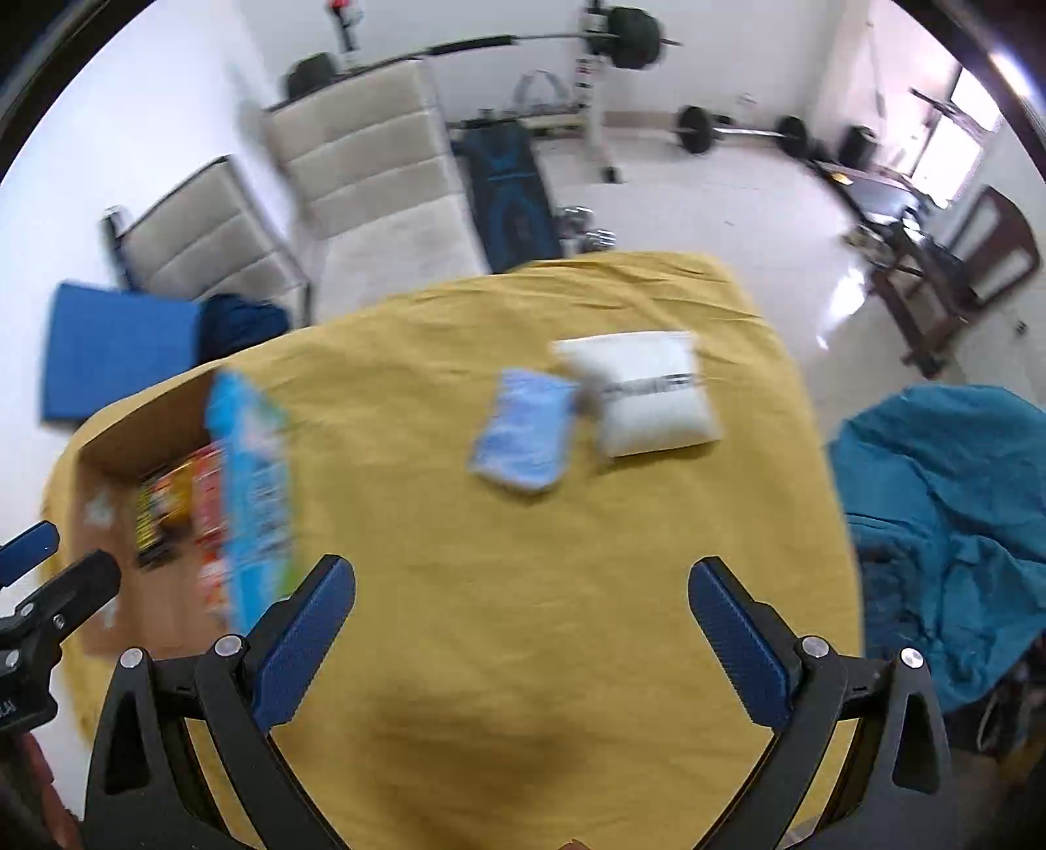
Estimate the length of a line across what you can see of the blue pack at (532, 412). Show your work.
Real span ≈ 10.2 cm
Edges: (510, 487), (545, 372)
Span in pixels = √((545 − 510)² + (487 − 372)²) = 120 px
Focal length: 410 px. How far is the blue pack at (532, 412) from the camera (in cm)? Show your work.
Distance from the camera = focal length × real span / span in pixels = 410 × 10.2 / 120 = 34.9 cm
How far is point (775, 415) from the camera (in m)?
0.328
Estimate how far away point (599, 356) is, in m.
0.330
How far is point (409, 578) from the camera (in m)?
0.317
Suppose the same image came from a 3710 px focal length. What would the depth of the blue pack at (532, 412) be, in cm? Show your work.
Distance from the camera = focal length × real span / span in pixels = 3710 × 10.2 / 120 = 315.4 cm
